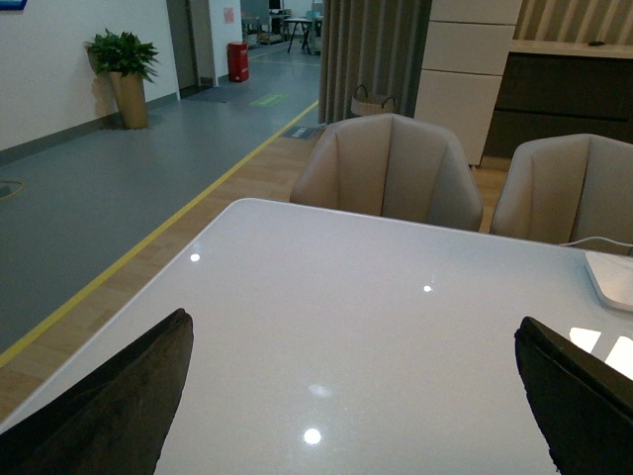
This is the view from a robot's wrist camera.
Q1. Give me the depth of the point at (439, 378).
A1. Roughly 50.2 centimeters

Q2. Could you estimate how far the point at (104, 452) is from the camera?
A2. Roughly 6.6 centimeters

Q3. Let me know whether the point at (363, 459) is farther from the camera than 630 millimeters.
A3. Nope

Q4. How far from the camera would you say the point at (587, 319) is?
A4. Roughly 60.6 centimeters

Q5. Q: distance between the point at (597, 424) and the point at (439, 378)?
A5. Roughly 46.3 centimeters

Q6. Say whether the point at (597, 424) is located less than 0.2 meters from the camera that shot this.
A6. Yep

